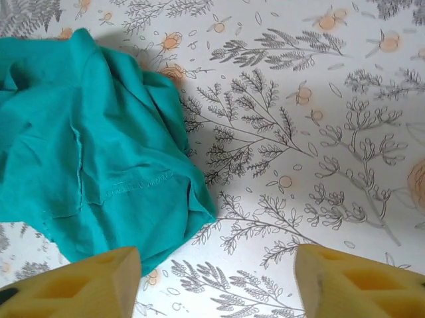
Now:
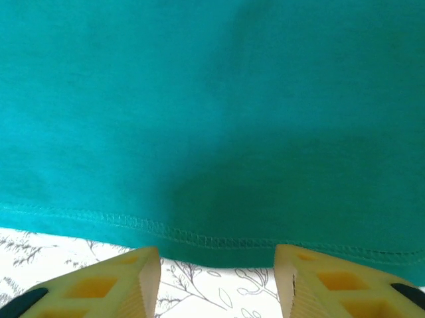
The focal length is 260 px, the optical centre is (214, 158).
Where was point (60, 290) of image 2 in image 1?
on the gripper
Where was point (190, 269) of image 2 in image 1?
out of view
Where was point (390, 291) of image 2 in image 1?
on the gripper
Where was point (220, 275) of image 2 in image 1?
out of view
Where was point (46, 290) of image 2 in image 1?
on the gripper
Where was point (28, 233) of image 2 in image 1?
out of view
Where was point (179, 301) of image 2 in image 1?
out of view
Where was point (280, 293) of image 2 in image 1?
on the gripper
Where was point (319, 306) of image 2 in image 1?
on the gripper
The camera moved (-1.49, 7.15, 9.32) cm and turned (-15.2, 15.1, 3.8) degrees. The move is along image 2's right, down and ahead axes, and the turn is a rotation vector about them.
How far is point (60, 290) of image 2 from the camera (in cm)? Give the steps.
Match in image 1: it moves with the camera, so can't triangulate
Depth ≈ 6.4 cm
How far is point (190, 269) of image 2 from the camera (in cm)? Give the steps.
Match in image 1: out of view, so can't triangulate
Depth ≈ 12.1 cm
